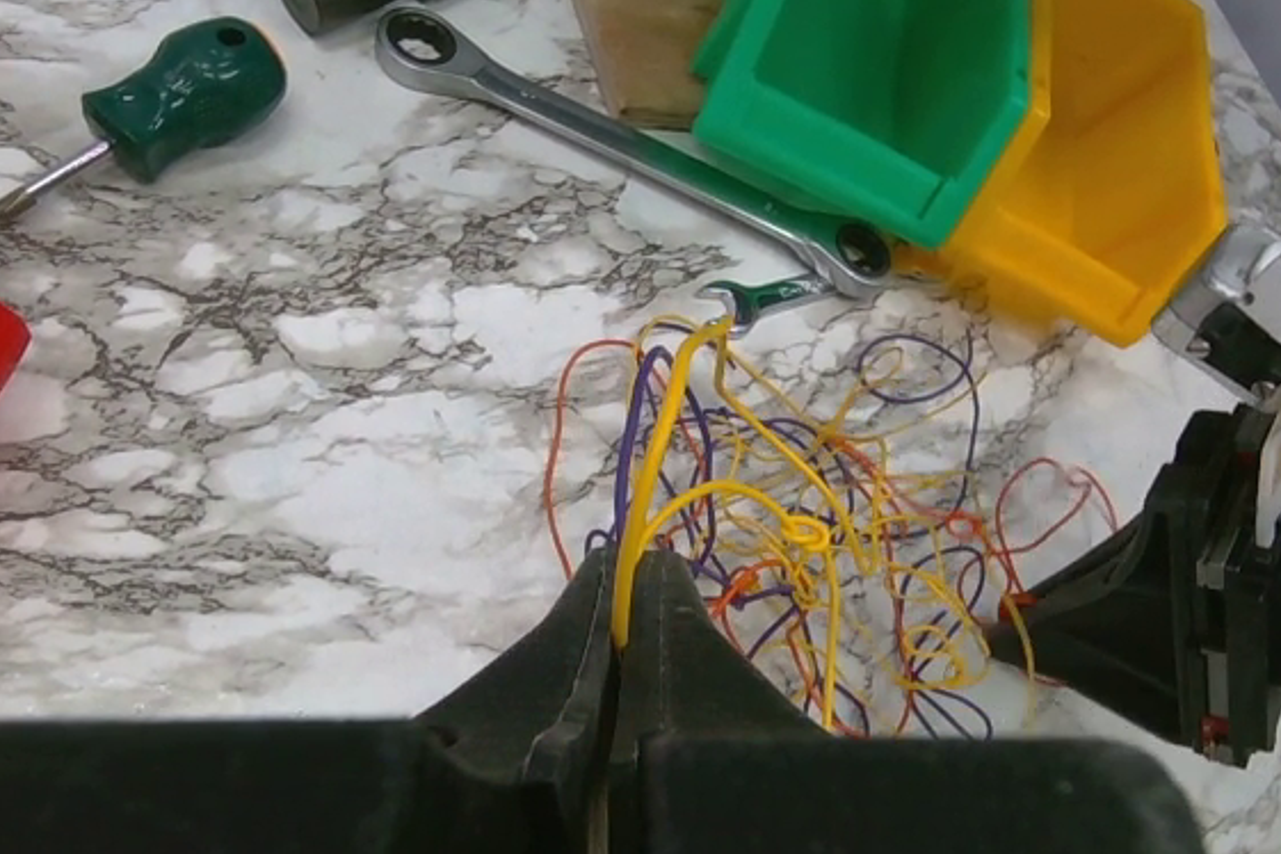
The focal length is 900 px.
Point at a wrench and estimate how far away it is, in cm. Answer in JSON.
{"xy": [425, 53], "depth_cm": 34.8}
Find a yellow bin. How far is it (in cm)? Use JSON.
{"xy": [1099, 206], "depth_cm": 46.4}
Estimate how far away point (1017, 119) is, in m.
0.36
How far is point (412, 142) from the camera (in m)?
0.33
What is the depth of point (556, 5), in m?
0.39
